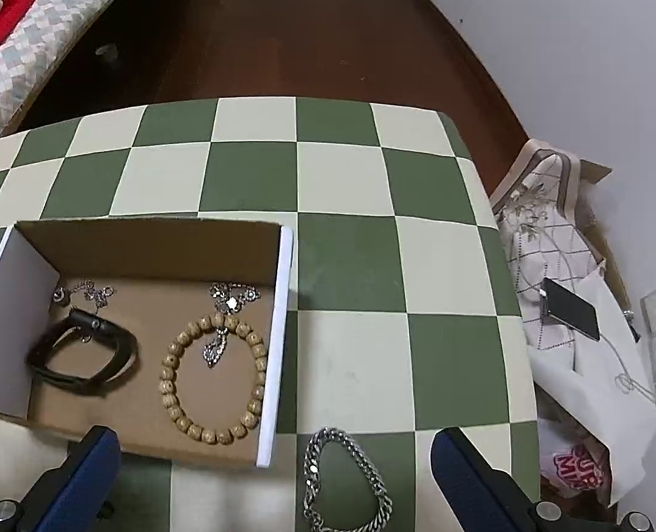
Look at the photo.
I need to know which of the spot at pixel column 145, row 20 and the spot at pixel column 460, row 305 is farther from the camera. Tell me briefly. the spot at pixel column 145, row 20
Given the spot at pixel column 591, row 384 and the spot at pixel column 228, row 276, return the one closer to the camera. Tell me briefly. The spot at pixel column 228, row 276.
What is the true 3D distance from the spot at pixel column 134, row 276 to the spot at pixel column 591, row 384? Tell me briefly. About 632mm apart.
